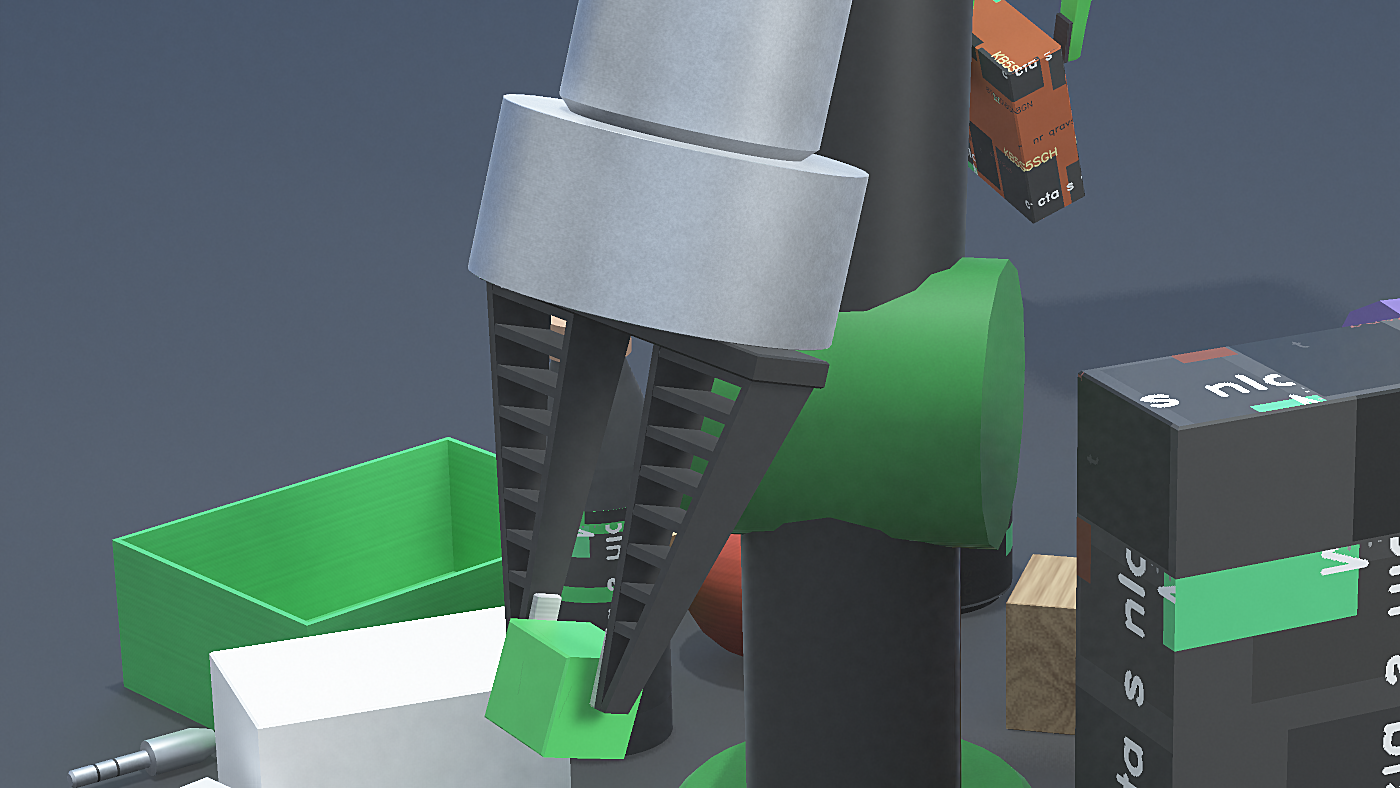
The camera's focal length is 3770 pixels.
The scene depth at pixel 851,740 is 3.8 feet.
The real-world distance between the plug at pixel 152,757 and the block at pixel 555,692 is approximately 1.7 feet.
Of pixel 418,638 and pixel 1151,688, the lower depth value goes to pixel 1151,688.
Pixel 1348,306 lies at roughly 5.9 feet from the camera.
Looking through the camera, the block at pixel 555,692 is about 2.7 feet away.
Judging by eye, the plug at pixel 152,757 is 4.3 feet from the camera.
